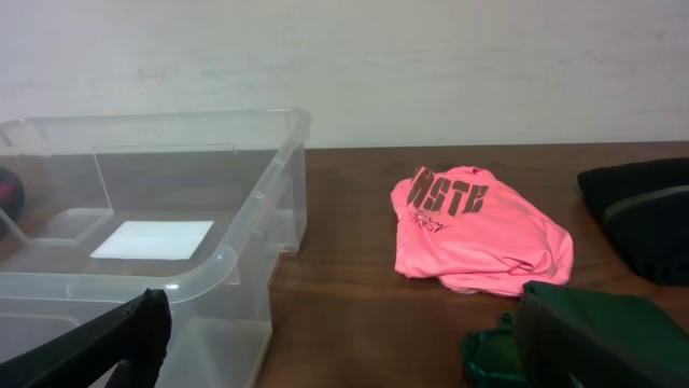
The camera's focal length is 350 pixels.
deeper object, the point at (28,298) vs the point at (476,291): the point at (476,291)
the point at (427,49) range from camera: 531mm
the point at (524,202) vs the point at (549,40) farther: the point at (549,40)
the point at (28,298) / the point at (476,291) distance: 316mm
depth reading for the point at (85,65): 610mm
